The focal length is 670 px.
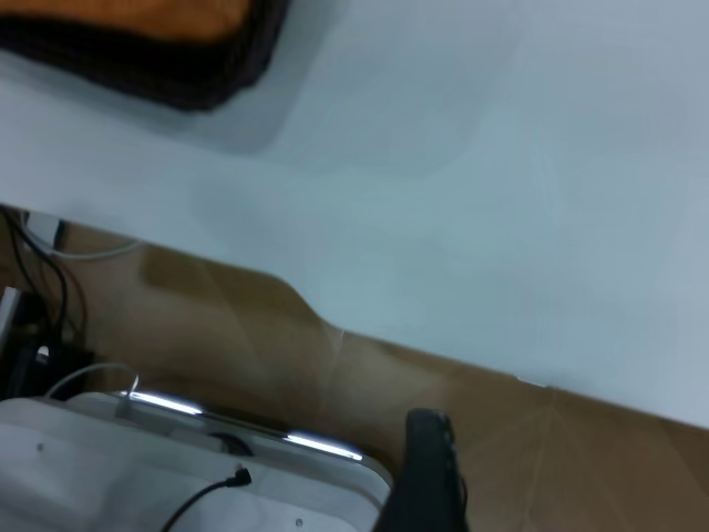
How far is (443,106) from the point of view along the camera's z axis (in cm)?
46.3

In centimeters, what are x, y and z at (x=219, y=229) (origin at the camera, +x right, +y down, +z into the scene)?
(-9.0, -2.9, 47.2)

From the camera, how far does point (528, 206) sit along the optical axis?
0.449m

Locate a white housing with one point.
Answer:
(166,464)

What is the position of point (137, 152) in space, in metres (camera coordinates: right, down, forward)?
(-0.150, -0.085, 0.482)

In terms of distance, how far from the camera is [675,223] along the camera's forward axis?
0.439 metres

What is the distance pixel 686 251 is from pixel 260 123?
29.5 cm

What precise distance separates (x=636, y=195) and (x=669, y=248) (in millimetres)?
40

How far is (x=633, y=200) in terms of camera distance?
0.443 meters

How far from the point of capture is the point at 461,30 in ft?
1.533

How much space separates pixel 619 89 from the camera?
0.452 metres

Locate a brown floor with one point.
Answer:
(531, 444)

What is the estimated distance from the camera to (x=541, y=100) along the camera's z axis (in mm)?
457

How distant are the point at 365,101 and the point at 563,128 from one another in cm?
13.5

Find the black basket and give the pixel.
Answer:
(166,73)

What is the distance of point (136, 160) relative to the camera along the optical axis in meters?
0.481

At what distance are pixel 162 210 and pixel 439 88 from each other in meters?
0.211
